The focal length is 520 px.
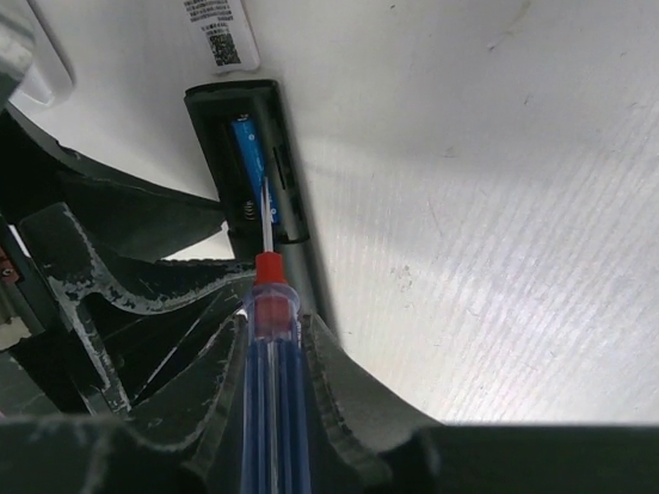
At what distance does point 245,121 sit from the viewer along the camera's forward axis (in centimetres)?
17.9

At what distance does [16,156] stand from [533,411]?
0.21 m

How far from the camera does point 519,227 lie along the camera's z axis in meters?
0.17

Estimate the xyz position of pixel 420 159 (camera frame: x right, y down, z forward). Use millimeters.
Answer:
(29, -28, 170)

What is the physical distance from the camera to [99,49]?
0.20m

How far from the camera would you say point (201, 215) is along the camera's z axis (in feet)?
0.68

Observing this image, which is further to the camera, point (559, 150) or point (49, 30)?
point (49, 30)

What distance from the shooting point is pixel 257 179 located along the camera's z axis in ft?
0.63

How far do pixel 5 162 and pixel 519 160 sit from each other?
14.6 cm

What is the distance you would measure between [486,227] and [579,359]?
0.06 meters

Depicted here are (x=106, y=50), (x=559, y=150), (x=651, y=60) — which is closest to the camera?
(x=651, y=60)

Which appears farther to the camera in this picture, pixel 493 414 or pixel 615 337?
pixel 493 414

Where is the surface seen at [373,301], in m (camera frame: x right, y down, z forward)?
(0.018, 0.023, 0.219)

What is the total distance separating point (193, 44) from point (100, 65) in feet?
0.17

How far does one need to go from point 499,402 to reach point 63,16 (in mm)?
240

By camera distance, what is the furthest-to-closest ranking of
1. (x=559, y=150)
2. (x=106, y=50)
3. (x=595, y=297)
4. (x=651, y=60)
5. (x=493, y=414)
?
(x=493, y=414) → (x=106, y=50) → (x=595, y=297) → (x=559, y=150) → (x=651, y=60)

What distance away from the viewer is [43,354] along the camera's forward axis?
0.13 metres

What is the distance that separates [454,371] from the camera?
223 millimetres

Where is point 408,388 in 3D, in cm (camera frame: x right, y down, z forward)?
(3.6, 6.6, 24.4)

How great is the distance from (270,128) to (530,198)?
0.09 meters

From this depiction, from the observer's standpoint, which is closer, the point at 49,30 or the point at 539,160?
the point at 539,160

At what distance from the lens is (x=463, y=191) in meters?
0.17

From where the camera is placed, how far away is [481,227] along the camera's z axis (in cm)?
17.5
